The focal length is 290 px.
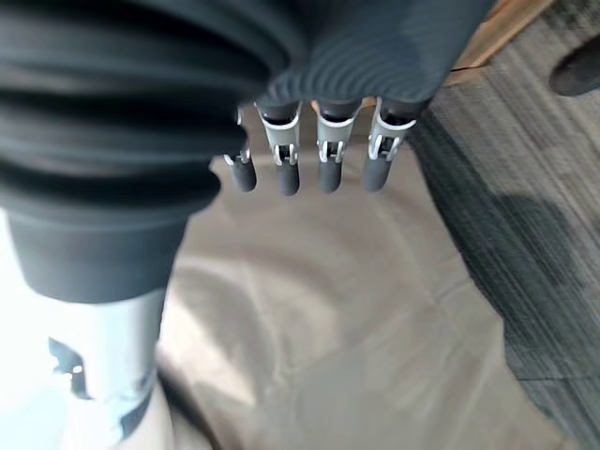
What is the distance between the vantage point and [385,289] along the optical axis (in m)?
0.392

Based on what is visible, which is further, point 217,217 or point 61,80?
point 217,217

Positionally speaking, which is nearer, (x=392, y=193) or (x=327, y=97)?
(x=327, y=97)

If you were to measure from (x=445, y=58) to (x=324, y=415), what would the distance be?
1.075ft

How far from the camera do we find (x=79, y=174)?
50 mm

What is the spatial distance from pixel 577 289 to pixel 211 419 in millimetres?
657

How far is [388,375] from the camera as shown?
348 millimetres

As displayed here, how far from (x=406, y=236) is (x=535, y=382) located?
49.6 centimetres

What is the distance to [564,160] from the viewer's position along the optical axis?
0.509m

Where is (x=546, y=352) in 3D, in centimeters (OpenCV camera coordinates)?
(52.4, 22.9, 59.4)

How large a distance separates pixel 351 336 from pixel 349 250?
10.8 cm

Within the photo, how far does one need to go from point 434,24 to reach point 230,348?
11.84 inches

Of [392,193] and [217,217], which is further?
[392,193]

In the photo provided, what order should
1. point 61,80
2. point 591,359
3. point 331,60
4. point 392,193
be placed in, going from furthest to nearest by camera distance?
1. point 591,359
2. point 392,193
3. point 331,60
4. point 61,80

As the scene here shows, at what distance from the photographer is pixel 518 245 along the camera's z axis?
0.576 metres

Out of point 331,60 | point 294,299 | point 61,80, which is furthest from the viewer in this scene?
point 294,299

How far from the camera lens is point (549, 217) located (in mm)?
537

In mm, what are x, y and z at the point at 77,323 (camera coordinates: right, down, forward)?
(-45, 18, 64)

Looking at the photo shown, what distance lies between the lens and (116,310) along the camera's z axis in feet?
0.213

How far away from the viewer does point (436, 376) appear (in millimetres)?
369

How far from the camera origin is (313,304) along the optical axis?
0.344 metres

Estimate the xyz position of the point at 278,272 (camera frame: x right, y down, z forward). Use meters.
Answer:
(-0.008, 0.039, 0.344)

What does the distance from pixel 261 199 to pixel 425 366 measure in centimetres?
29.2
